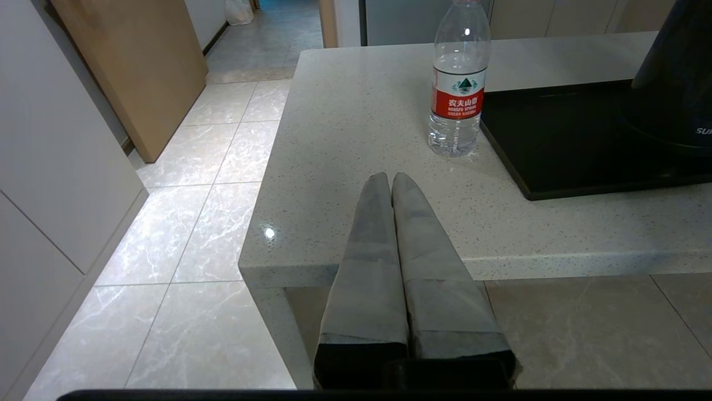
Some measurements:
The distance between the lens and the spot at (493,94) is 0.61 m.
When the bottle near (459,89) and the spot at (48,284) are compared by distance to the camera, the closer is the bottle near (459,89).
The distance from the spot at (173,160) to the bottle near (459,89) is 2.16 m.
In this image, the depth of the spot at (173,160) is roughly 2.19 m.
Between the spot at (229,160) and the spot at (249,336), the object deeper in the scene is the spot at (229,160).
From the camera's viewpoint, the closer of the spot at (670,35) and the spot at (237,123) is the spot at (670,35).
